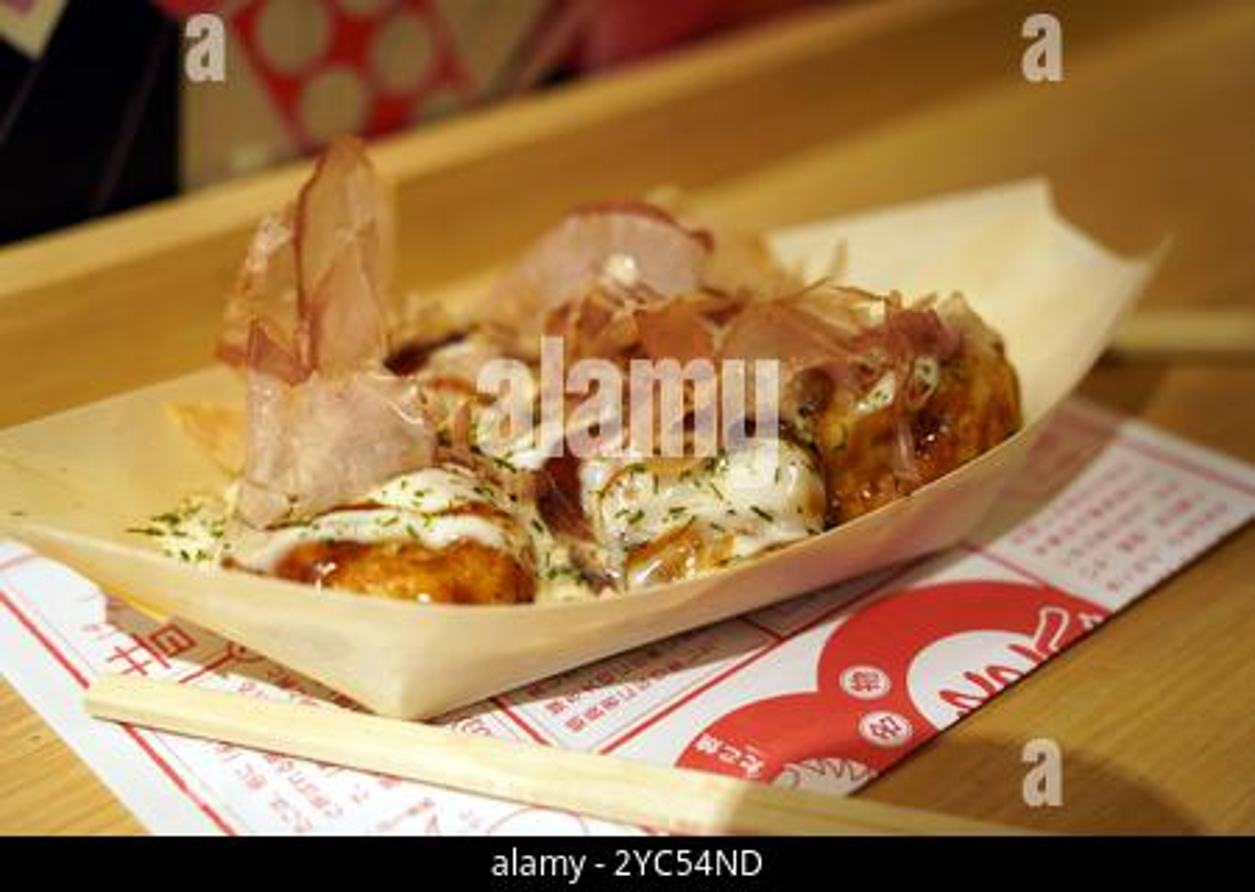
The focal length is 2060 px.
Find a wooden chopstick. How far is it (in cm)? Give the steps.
Location: (497, 767)
Opposite edges: (87, 701), (999, 826)
Size in the image = √((999 − 87)² + (826 − 701)²) = 921 px
Real size ≈ 17.5 cm
Distance from the camera = focal length × real size / size in the image = 2060 × 17.5 / 921 = 39.1 cm
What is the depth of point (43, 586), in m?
0.44
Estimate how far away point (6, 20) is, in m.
0.48
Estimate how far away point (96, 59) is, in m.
0.51
